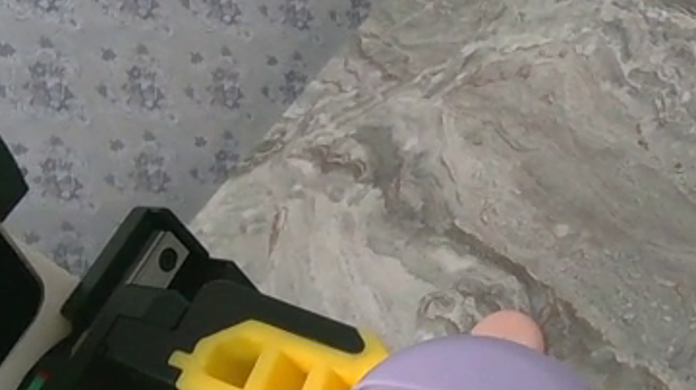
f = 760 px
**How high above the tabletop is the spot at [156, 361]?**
29.7 centimeters

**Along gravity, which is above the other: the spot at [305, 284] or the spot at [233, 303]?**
the spot at [233, 303]

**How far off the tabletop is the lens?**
39.4 centimeters

